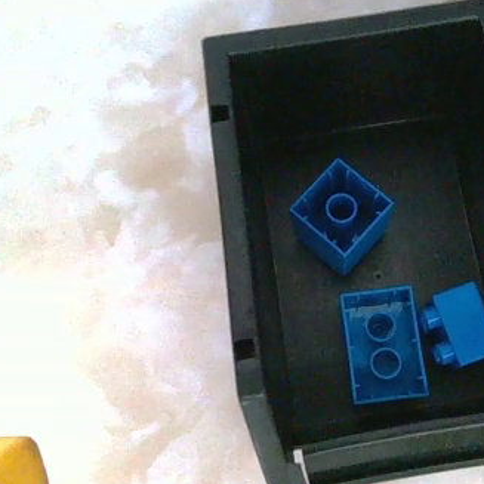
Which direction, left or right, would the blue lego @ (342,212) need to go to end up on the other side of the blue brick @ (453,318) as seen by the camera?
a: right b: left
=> a: right
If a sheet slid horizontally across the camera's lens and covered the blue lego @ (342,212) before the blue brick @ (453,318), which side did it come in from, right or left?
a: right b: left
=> b: left
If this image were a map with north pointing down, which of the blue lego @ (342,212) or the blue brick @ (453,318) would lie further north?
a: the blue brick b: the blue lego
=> a: the blue brick
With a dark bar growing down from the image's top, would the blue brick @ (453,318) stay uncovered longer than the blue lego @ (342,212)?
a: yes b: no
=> a: yes
